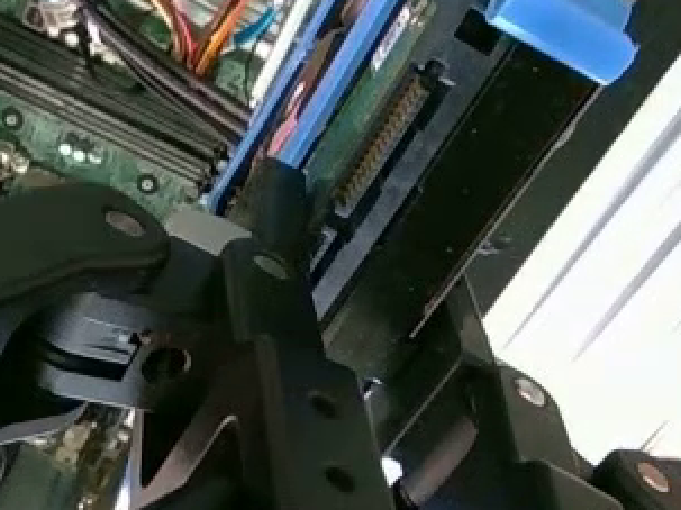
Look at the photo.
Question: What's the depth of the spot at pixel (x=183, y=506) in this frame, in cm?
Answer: Roughly 7.8 cm from the viewpoint.

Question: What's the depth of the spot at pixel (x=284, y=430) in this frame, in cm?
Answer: Roughly 8.4 cm from the viewpoint.

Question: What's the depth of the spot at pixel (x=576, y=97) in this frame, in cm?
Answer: Roughly 12.4 cm from the viewpoint.

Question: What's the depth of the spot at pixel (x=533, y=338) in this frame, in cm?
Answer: Roughly 51.8 cm from the viewpoint.

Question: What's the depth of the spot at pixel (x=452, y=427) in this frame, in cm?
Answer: Roughly 12.7 cm from the viewpoint.

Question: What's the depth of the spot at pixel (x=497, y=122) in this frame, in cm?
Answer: Roughly 12.6 cm from the viewpoint.

